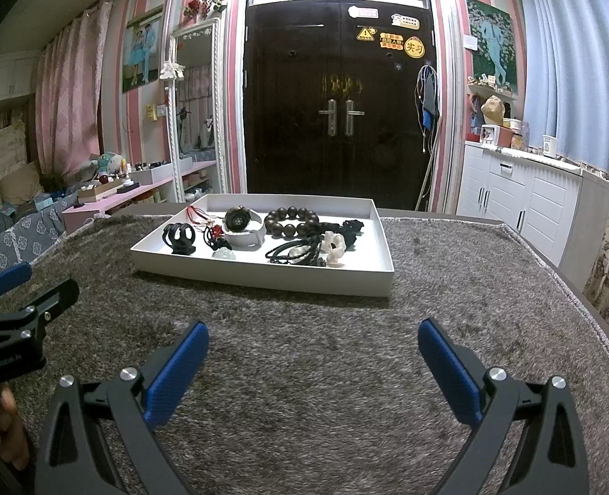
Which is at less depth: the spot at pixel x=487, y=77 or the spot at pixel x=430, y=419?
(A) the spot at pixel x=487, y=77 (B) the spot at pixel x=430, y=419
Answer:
(B) the spot at pixel x=430, y=419
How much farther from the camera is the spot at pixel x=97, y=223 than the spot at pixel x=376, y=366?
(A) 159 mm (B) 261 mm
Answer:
(B) 261 mm
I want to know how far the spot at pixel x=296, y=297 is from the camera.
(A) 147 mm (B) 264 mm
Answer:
(B) 264 mm
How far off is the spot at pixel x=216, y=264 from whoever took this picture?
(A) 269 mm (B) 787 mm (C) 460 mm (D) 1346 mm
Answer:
(A) 269 mm
